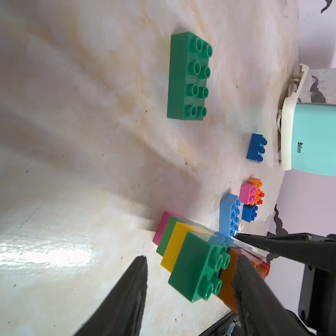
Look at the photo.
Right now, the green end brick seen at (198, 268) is 18 millimeters from the gripper tips.
